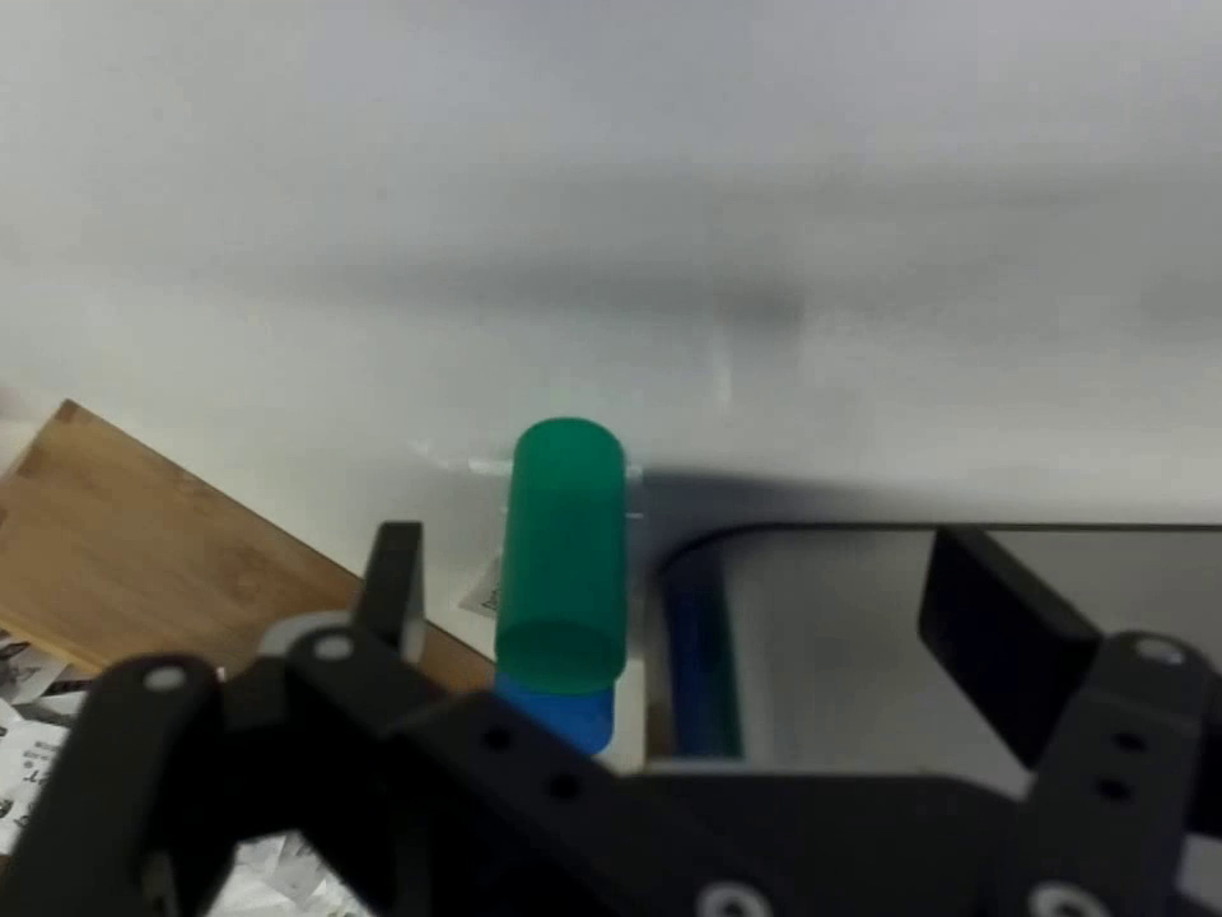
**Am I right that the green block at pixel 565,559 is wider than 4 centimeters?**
No

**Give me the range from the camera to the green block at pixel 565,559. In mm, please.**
Roughly 212 millimeters from the viewpoint.

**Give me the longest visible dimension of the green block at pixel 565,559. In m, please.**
Around 0.07 meters long.

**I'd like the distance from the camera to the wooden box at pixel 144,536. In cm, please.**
It's roughly 24 centimeters from the lens.

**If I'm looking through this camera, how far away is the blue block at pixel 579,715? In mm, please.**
It's about 222 millimeters away.

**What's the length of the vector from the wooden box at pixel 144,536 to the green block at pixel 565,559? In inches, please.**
About 4 inches.

